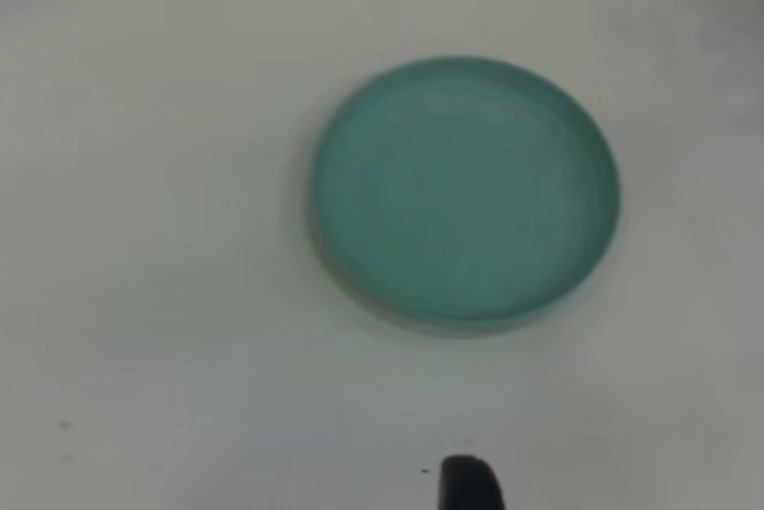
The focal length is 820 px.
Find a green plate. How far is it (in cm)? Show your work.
Location: (464, 178)
Endpoints: (312, 192), (618, 192)
Span in the image = 618 − 312 = 306 px
Physical span ≈ 19.7 cm
Depth = focal length × physical span / span in the image = 820 × 19.7 / 306 = 52.8 cm
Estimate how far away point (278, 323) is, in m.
0.506
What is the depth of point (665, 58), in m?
0.596
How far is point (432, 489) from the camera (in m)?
0.472
